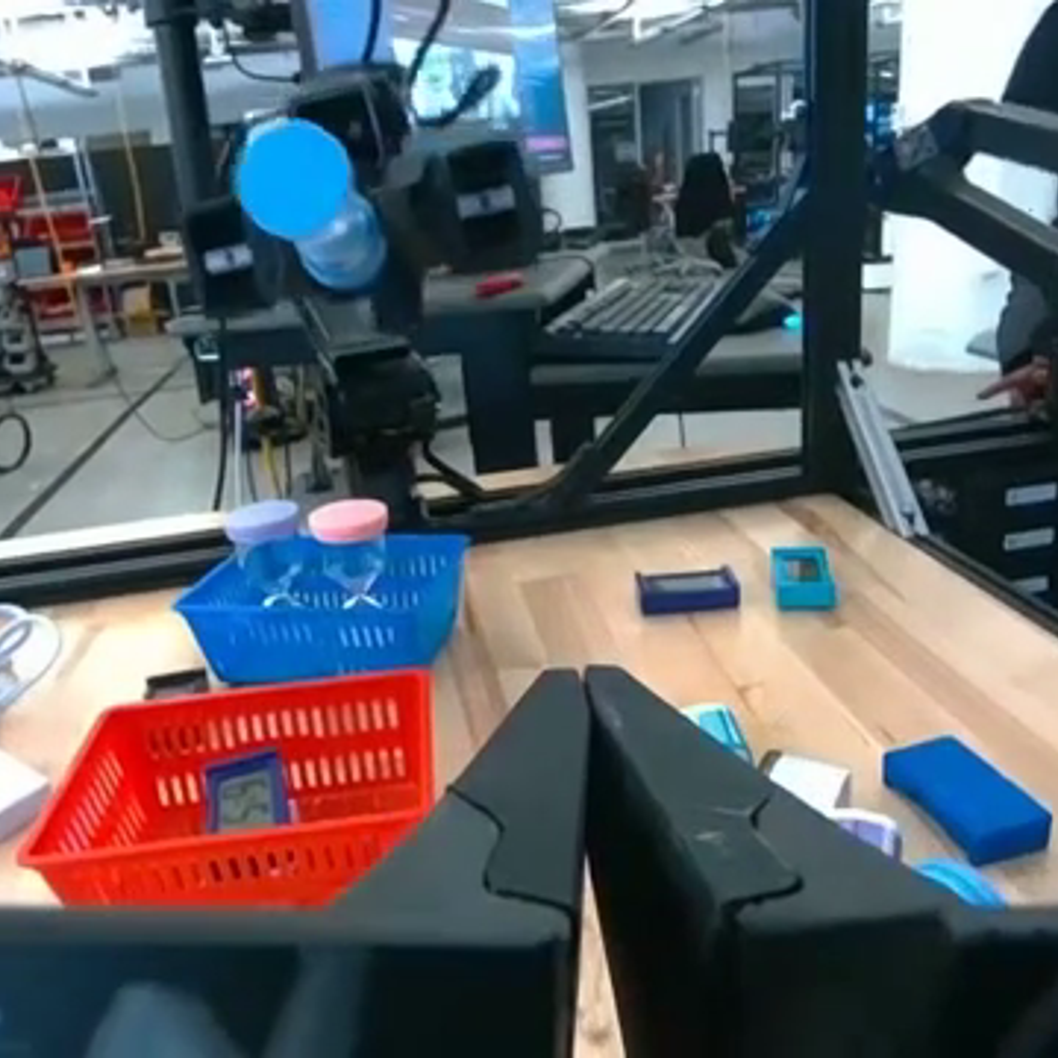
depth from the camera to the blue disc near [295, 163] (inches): 15.7
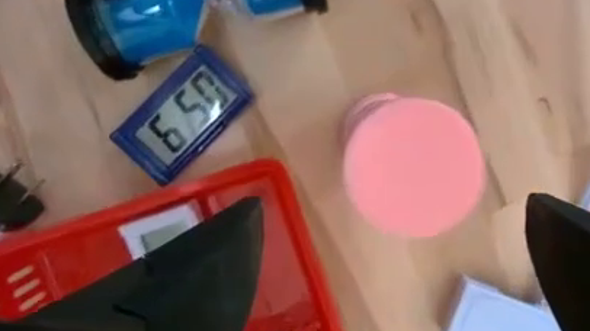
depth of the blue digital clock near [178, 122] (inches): 8.8
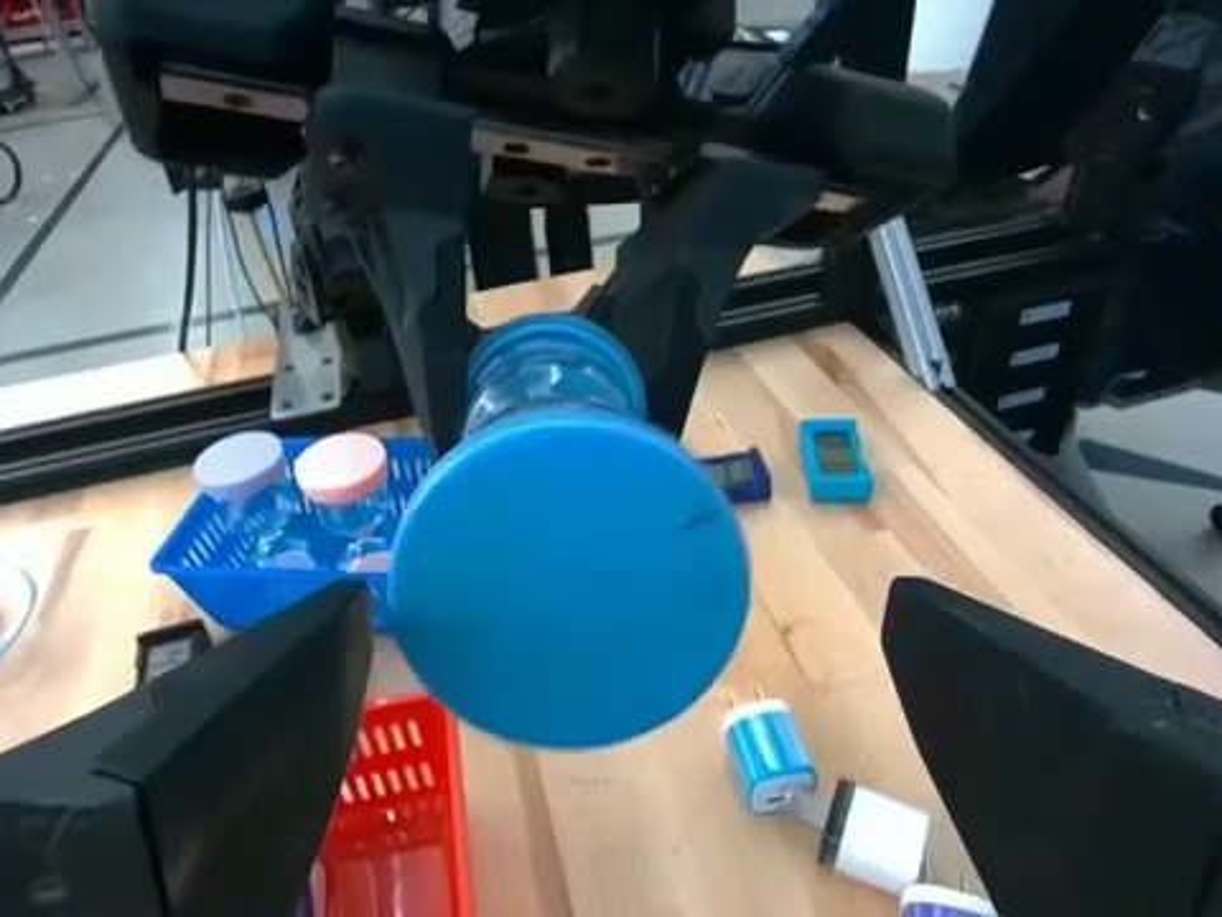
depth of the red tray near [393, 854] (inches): 13.4
